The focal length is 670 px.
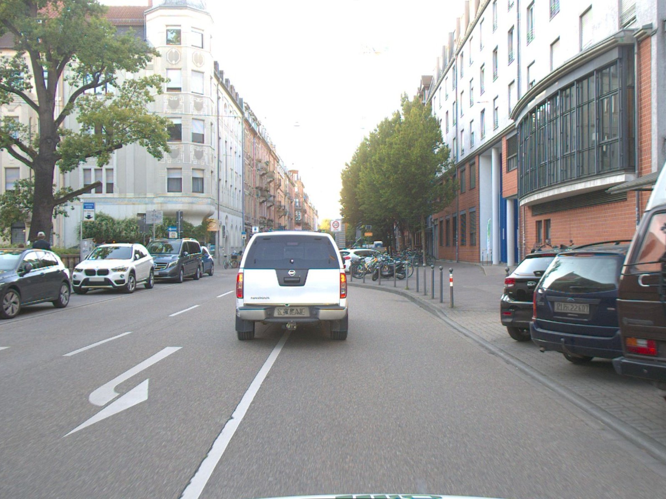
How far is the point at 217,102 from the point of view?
195ft

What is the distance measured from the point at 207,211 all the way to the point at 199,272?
66.2 ft

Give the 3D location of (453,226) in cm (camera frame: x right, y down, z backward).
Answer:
(985, -183, -5490)

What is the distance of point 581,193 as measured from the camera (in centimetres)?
2564

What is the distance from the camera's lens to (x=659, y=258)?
5700 millimetres

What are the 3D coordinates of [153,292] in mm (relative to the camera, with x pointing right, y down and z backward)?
(-6260, 1416, -23673)

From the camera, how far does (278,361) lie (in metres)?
9.21

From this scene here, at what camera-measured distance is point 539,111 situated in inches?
1073

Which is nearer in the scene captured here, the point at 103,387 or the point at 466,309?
the point at 103,387

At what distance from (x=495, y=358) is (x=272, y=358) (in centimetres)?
315

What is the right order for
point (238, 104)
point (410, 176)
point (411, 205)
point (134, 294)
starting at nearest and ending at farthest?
1. point (134, 294)
2. point (410, 176)
3. point (411, 205)
4. point (238, 104)

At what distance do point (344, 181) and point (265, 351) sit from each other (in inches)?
2403

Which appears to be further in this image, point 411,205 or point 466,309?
point 411,205

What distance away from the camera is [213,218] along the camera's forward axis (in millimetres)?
57506

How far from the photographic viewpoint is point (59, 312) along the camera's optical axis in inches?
640

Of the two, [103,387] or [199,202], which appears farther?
[199,202]

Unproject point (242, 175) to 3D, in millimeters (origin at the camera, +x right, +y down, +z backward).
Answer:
(-9979, -7794, -74528)

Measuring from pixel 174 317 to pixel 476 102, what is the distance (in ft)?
112

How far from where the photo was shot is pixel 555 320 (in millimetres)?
7885

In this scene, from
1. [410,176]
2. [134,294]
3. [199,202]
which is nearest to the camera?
[134,294]

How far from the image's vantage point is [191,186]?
168 ft

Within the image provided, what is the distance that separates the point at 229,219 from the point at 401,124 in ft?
68.5

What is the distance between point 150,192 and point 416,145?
69.1 feet
